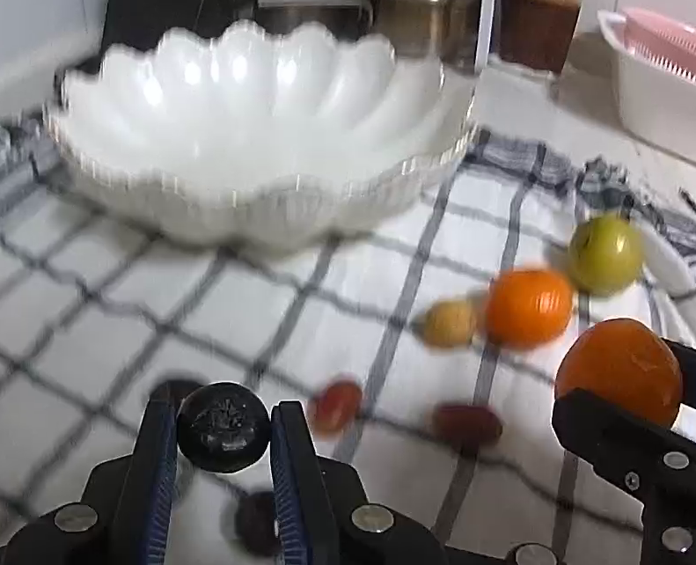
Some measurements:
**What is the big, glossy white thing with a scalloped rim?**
A bowl

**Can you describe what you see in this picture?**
Two black grippers hold a dark round fruit and an orange one above a checkered cloth, where more small fruits lie near a large white scalloped bowl.

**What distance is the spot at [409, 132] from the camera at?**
39.2 cm.

